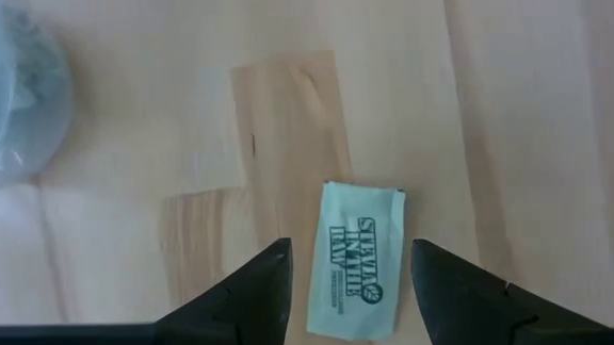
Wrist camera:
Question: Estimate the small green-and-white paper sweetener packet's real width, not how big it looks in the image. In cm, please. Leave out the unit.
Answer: 3.4

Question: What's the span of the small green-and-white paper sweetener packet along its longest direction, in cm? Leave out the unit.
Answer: 6.2

